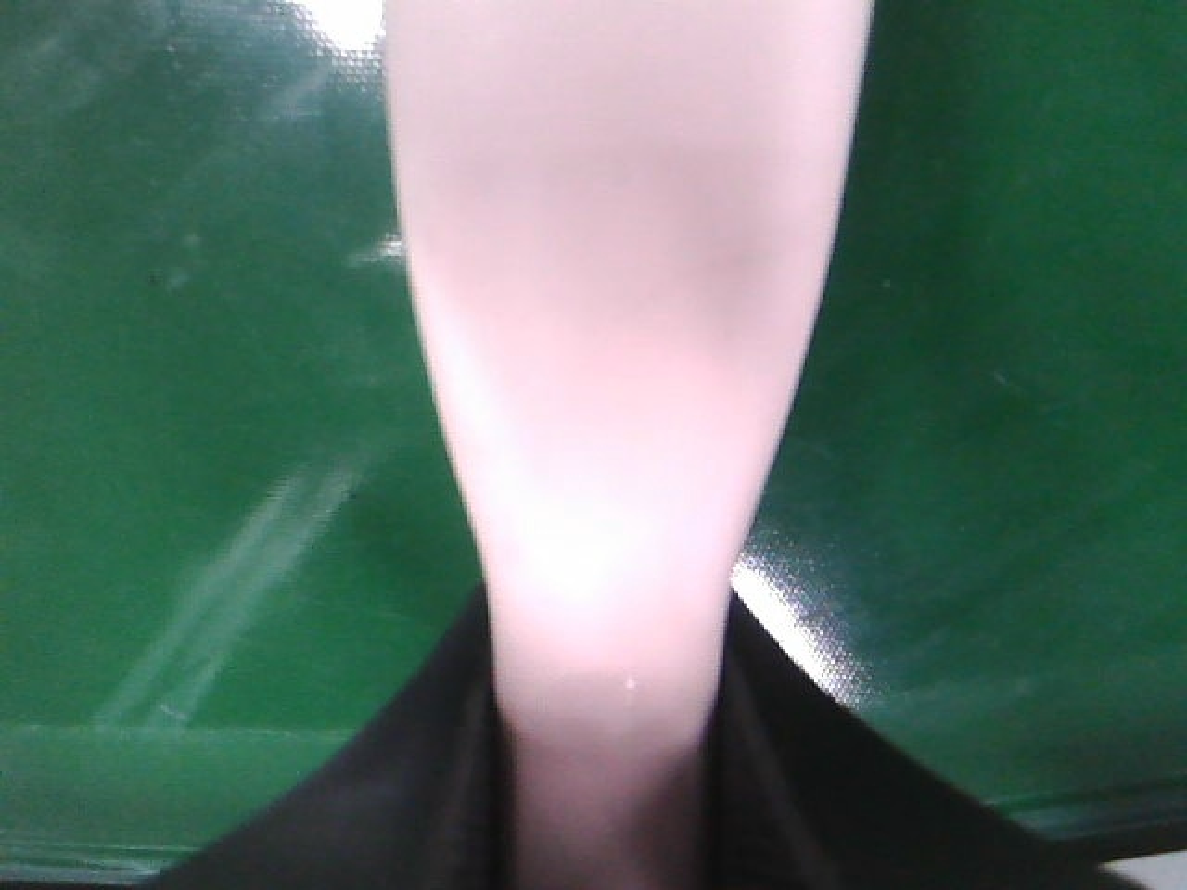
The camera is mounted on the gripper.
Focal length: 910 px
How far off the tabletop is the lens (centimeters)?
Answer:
14
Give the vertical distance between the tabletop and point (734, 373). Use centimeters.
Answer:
6
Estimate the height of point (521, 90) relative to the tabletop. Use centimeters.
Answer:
6
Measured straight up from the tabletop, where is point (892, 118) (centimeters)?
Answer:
0
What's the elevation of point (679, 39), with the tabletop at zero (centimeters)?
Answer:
6
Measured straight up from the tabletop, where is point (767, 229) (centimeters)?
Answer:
6
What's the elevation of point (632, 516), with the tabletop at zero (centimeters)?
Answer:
7
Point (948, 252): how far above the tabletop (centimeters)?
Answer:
0
